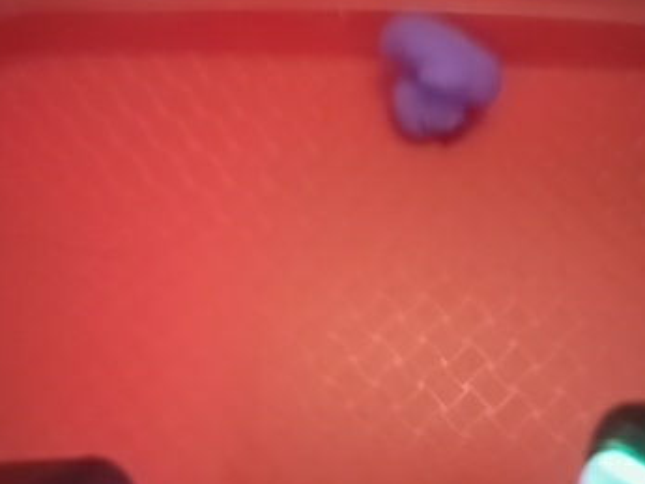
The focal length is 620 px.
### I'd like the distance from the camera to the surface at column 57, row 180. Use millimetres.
184 mm.

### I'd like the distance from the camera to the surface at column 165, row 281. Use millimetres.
172 mm.

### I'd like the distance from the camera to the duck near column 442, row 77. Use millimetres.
160 mm.

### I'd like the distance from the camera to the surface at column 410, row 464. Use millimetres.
151 mm.

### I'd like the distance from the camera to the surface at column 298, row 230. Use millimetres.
172 mm.

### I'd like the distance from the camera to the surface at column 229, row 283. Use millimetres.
170 mm.

